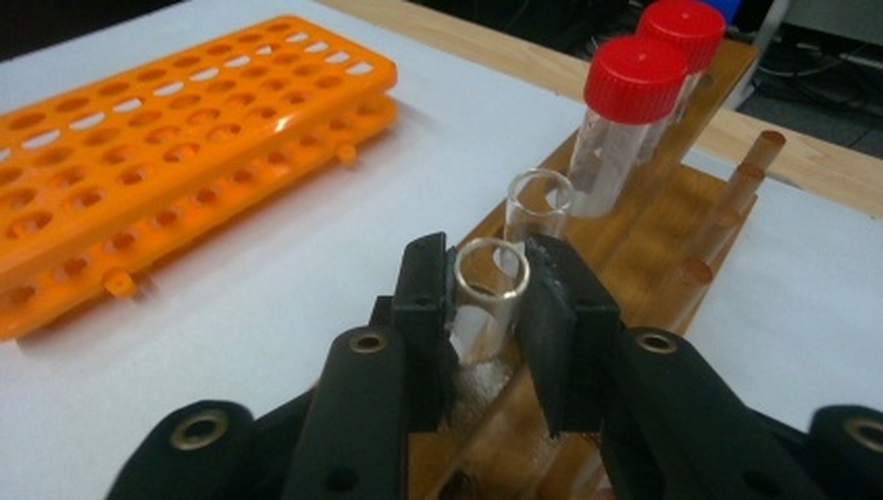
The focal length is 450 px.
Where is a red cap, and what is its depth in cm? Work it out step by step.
Position in the image: (638, 67)
Endpoints: (590, 68), (678, 92)
Apparent size = sqrt((678 - 590)^2 + (92 - 68)^2) = 91 px
Actual size ≈ 2.0 cm
Depth = focal length * actual size / apparent size = 450 * 2.0 / 91 = 9.9 cm
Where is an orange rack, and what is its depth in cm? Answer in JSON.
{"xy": [142, 155], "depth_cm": 22.0}
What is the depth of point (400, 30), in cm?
45.9
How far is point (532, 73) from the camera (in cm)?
39.7
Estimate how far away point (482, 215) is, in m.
0.255
